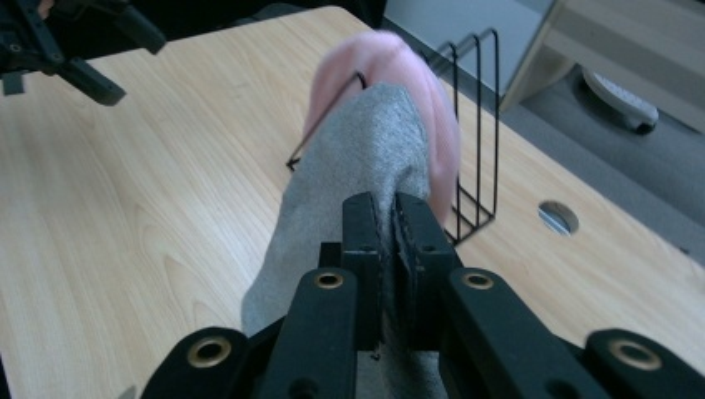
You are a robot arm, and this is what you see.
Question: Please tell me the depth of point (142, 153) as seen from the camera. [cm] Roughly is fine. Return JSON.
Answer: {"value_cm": 41}

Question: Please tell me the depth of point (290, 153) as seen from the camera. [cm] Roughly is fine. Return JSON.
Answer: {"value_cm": 44}

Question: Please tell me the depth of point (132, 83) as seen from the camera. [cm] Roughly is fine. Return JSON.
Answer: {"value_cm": 48}

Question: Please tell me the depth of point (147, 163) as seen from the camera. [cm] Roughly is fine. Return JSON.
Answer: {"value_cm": 40}

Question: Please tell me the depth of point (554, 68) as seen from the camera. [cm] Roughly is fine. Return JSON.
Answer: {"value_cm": 161}

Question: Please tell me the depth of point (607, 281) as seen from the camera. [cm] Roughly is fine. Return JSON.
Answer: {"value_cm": 38}

